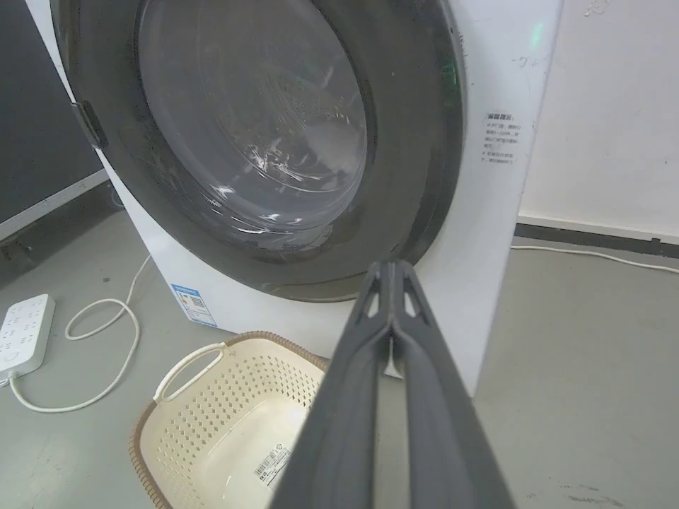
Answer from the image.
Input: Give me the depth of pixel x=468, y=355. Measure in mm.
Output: 498 mm
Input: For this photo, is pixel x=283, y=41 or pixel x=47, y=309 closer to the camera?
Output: pixel x=283, y=41
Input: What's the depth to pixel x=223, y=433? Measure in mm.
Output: 602 mm
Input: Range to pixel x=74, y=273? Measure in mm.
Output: 1070 mm
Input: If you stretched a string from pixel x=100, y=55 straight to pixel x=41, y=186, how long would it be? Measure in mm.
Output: 862 mm
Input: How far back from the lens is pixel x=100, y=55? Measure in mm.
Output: 423 mm
